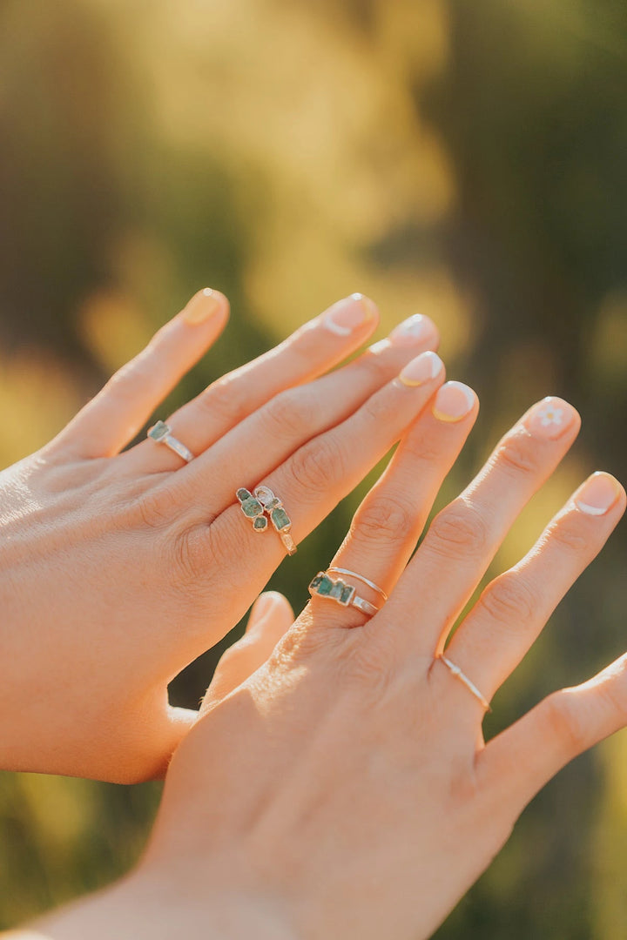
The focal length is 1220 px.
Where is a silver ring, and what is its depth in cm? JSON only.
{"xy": [340, 594], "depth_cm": 31.7}
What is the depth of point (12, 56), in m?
0.421
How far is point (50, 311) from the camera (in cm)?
42.5
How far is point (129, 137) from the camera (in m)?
0.418
